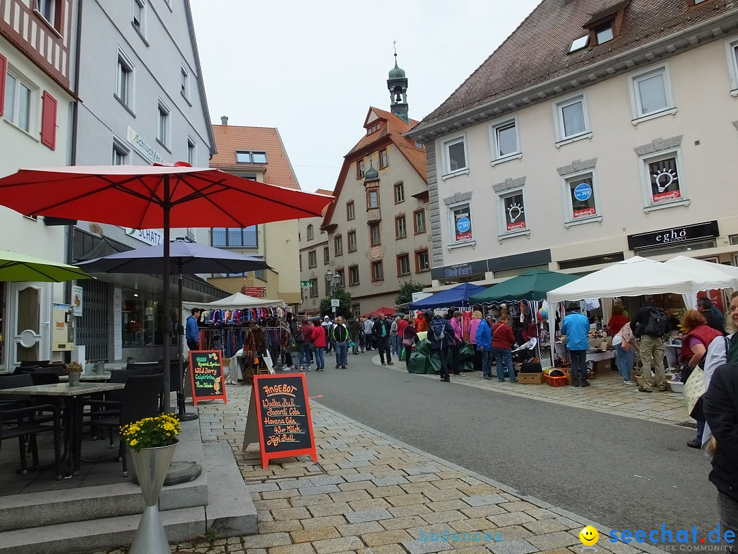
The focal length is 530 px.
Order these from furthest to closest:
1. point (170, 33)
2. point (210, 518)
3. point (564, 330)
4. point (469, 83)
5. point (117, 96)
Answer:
1. point (469, 83)
2. point (170, 33)
3. point (117, 96)
4. point (564, 330)
5. point (210, 518)

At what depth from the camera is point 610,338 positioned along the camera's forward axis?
520 inches

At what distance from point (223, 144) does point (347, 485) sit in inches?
1312

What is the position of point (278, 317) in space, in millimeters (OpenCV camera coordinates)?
(-2896, 1300, 17047)

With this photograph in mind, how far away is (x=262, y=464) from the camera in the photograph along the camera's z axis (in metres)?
5.85

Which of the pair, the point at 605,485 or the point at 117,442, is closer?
the point at 605,485

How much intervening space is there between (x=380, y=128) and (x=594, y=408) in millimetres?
33893

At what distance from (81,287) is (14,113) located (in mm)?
4131

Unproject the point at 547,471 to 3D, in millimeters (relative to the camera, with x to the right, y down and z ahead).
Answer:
(1818, 1978, 5422)

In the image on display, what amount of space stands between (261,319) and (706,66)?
15996mm

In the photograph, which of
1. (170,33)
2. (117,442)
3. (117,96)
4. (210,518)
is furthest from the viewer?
(170,33)

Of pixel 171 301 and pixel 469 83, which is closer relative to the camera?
pixel 171 301

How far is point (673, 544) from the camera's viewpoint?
3678 millimetres

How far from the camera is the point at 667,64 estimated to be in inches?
684

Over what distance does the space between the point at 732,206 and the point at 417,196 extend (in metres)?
21.0

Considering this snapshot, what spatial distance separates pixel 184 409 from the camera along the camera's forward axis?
27.6 ft

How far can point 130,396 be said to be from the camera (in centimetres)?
469

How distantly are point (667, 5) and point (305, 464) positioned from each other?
798 inches

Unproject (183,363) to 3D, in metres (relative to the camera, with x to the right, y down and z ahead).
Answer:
(-3.19, 1.49, 9.16)

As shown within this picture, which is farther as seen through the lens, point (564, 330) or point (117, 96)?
point (117, 96)

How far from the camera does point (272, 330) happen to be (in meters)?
16.5

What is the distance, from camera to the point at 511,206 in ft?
70.8

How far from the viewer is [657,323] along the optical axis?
32.8ft
